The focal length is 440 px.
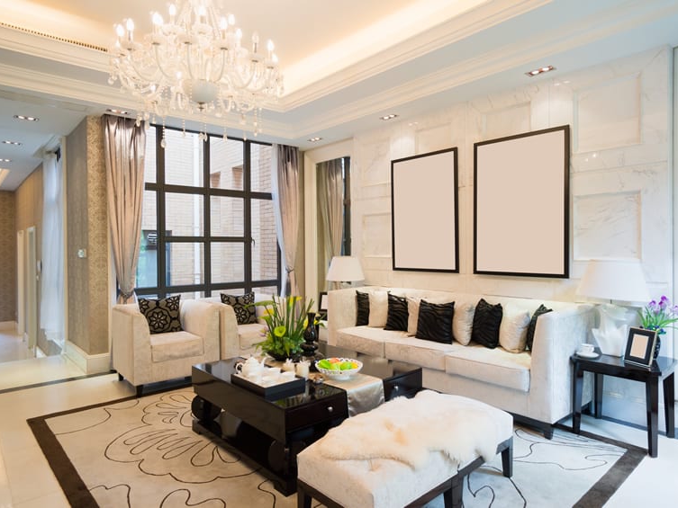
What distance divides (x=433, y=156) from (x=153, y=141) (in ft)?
10.9

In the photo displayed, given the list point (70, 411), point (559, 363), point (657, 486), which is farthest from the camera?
point (70, 411)

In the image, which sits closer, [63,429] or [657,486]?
[657,486]

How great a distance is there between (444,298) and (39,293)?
6831 millimetres

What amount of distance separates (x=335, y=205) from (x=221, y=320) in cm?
261

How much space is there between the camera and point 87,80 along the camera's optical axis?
168 inches

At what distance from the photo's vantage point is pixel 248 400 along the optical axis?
2.65m

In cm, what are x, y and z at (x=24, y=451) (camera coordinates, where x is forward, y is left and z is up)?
(296, 210, -133)

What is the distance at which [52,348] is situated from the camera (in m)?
6.53

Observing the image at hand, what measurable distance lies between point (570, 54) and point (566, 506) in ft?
10.3

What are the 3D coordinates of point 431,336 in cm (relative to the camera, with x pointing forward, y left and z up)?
(411, -86, -77)

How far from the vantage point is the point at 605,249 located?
3.61 m

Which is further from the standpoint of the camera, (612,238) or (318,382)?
(612,238)

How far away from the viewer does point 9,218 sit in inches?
387

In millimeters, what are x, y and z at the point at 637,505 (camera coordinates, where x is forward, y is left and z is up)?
(2295, -1542, -1300)

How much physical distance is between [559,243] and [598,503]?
213 cm

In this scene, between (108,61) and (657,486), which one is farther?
(108,61)

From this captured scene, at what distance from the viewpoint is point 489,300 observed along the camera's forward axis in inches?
161

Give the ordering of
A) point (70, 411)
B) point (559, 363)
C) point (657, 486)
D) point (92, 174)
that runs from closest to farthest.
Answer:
point (657, 486) → point (559, 363) → point (70, 411) → point (92, 174)

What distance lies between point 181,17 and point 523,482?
12.3 feet

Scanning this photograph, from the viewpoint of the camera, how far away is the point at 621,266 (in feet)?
10.4

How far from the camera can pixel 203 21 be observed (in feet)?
12.2

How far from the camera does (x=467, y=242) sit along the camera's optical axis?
180 inches
